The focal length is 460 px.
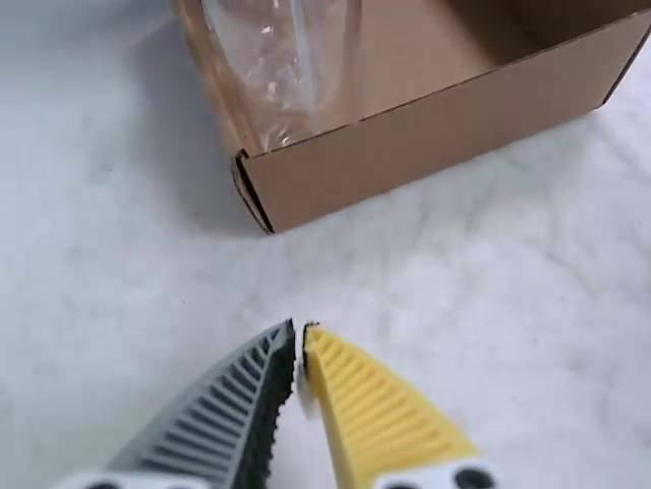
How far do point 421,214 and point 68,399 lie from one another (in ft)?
0.52

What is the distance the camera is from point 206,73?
0.571 ft

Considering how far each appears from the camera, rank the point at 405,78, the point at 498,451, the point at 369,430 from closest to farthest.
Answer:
1. the point at 369,430
2. the point at 498,451
3. the point at 405,78

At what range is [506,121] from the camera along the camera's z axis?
7.31 inches

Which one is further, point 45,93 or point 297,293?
point 45,93

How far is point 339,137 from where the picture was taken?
158mm

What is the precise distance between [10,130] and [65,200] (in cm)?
6.6

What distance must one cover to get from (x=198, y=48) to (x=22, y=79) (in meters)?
0.15

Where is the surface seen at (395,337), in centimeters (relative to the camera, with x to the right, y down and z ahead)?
(2.5, 3.5, 17.2)

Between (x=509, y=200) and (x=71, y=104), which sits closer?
(x=509, y=200)

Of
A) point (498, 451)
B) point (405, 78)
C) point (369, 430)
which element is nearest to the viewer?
point (369, 430)

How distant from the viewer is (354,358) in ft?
0.38

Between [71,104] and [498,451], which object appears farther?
[71,104]

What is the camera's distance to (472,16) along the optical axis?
0.798ft

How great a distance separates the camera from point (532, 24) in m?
0.23

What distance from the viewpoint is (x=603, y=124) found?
193mm

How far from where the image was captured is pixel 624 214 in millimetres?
174

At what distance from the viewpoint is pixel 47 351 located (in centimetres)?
18.9

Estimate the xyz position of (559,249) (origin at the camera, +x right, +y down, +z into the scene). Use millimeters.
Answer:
(87, 1, 172)

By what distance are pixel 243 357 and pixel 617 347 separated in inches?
5.00

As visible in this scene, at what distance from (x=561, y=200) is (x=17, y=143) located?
0.874 ft

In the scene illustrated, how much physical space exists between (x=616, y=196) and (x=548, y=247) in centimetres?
3.5

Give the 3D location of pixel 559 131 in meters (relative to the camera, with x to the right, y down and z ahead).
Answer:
(0.099, -0.048, 0.196)
